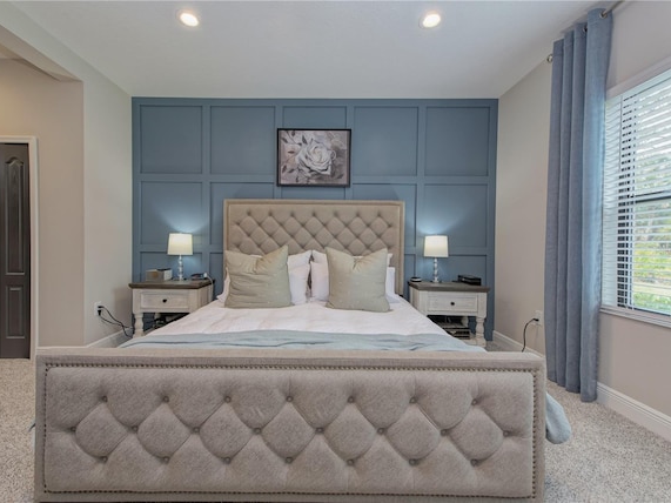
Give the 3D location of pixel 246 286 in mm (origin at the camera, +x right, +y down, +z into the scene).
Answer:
(-747, 289, 2786)

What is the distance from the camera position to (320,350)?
4.52 feet

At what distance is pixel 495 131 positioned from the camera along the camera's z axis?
3.86 metres

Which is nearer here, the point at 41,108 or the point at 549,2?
the point at 549,2

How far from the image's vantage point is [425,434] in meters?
1.32

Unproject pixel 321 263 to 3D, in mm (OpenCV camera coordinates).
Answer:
(-143, 121, 3302)

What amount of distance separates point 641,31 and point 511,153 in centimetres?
142

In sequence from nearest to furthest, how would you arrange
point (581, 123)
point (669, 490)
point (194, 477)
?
point (194, 477) < point (669, 490) < point (581, 123)

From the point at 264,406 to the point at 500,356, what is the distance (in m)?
0.96

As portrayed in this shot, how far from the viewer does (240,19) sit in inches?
96.5

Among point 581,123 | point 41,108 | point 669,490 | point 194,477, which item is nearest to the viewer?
point 194,477

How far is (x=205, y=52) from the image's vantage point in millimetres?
2871

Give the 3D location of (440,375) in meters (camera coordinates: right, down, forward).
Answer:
(0.41, 0.49, 1.35)

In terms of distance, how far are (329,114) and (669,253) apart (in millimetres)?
3117

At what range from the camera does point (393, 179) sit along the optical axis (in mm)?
3859

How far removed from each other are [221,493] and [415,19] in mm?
3049

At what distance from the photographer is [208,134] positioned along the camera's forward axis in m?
3.80

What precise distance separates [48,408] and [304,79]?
10.6 feet

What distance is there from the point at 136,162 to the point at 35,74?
3.61 ft

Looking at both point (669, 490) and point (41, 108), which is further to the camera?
point (41, 108)

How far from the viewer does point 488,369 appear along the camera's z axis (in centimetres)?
137

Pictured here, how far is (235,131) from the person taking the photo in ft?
12.5

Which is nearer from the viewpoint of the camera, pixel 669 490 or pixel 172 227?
pixel 669 490
